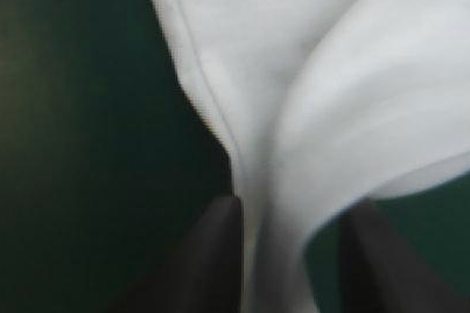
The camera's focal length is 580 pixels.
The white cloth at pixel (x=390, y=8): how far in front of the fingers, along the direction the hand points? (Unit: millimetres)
40 millimetres
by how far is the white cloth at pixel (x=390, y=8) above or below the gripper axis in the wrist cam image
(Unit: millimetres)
Up by 39 millimetres
